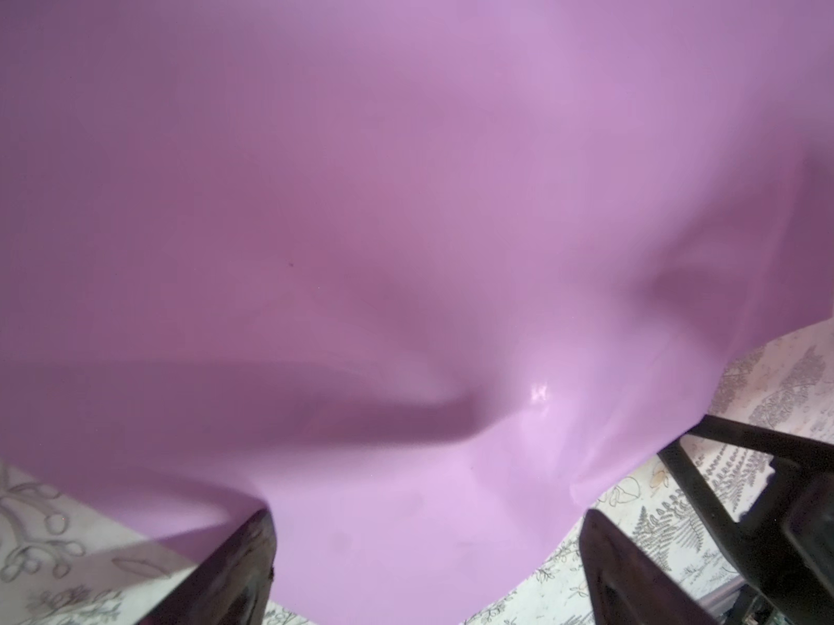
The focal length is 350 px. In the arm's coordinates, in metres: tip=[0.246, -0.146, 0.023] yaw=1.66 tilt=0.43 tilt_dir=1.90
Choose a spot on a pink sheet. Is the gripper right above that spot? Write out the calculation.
Pink sheet: at (366, 265)
Spot straight below the gripper: (404, 484)
Error right in the image ≈ -0.008 m
Error up in the image ≈ 0.064 m
Image right, in the arm's axes = (cos(yaw), sin(yaw)) = (cos(1.66), sin(1.66)) = (-0.089, 0.996)
Image up, in the arm's axes = (-sin(yaw), cos(yaw)) = (-0.996, -0.089)
Move = error right * image right + error up * image up = -0.008 * (-0.089, 0.996) + 0.064 * (-0.996, -0.089) = (-0.063, -0.014) m
New position = tip + move = (0.246, -0.146) + (-0.063, -0.014) = (0.183, -0.160) m
Length of the move = sqrt((-0.063)^2 + (-0.014)^2) = 0.065 m
Lined up (within 0.02 m)? 0.065 >= 0.02, so no
